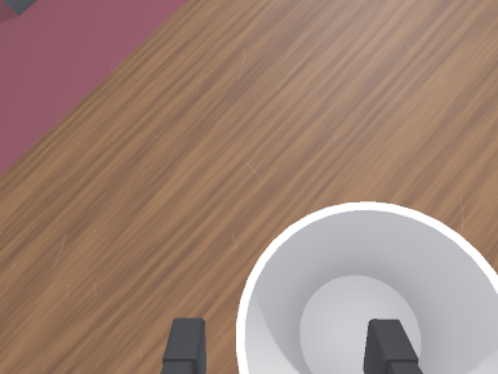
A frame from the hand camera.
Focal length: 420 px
For the fingertips to be even with the cup, the arm must advance 8.0 cm.
The gripper-frame move from the fingertips to the surface at (494, 292) is 6.7 cm to the right, 0.6 cm up and 1.6 cm forward.
The lateral move that lines the hand up with the cup is 4.3 cm to the right.
